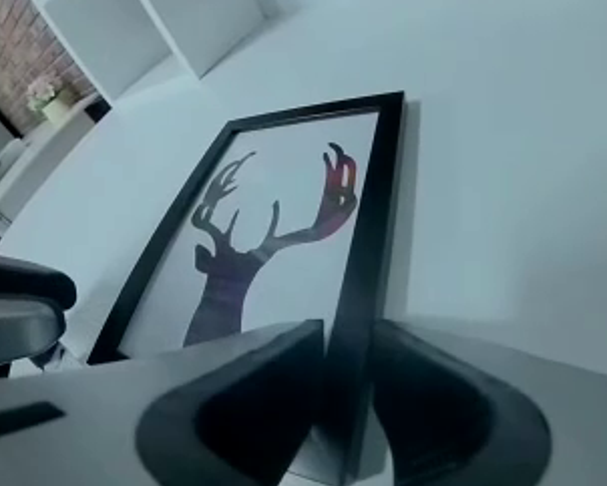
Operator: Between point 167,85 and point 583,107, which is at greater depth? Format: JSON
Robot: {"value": "point 167,85"}
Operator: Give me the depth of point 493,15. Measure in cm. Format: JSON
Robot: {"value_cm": 20.4}
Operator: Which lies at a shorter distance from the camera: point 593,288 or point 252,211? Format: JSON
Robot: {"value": "point 593,288"}
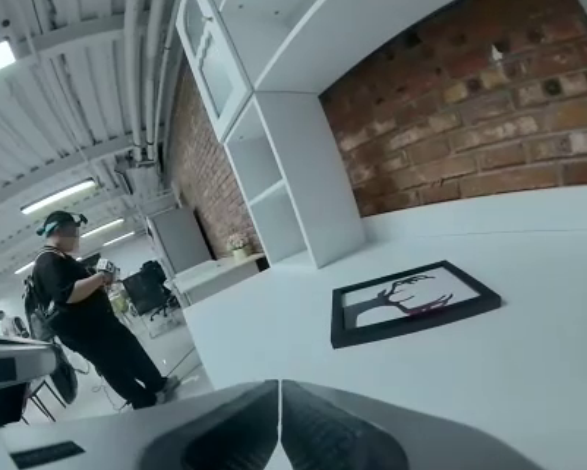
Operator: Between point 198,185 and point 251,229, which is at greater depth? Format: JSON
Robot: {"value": "point 198,185"}
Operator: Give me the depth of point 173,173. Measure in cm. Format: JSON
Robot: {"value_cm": 298.7}
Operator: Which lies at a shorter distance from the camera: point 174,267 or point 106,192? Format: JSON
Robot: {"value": "point 174,267"}
